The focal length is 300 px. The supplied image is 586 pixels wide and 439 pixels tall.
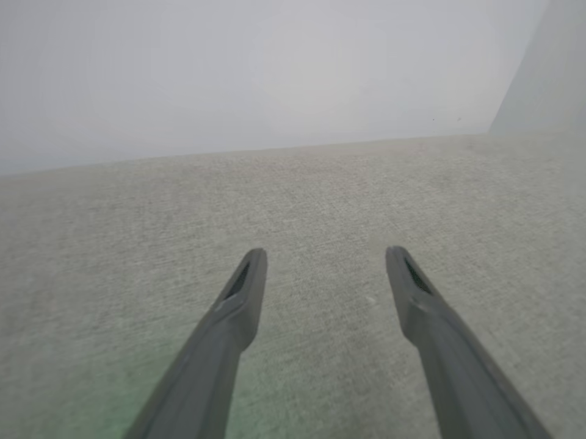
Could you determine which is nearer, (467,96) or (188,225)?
(188,225)

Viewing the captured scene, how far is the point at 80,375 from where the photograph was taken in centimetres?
11.5

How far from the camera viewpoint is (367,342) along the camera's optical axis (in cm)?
12.2

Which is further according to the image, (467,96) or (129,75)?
(467,96)

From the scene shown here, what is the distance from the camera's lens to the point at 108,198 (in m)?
0.205

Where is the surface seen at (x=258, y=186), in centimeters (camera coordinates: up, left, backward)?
(2.4, 2.5, -21.7)

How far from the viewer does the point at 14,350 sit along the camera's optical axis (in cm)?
12.2

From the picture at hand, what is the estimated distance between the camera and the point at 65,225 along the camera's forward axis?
18.2 centimetres

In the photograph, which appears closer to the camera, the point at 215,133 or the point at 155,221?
the point at 155,221

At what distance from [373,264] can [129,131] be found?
34.5 centimetres

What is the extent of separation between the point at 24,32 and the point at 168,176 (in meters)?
0.223

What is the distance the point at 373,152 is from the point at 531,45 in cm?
48.4

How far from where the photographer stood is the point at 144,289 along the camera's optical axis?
5.70 inches

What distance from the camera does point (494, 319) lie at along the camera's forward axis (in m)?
0.129

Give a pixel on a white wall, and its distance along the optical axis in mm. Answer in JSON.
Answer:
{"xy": [244, 74], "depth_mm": 375}

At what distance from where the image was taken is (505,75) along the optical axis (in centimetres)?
53.5

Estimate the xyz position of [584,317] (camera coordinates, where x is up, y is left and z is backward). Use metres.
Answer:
(-0.049, -0.143, -0.129)

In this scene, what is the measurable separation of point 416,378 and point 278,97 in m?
0.381
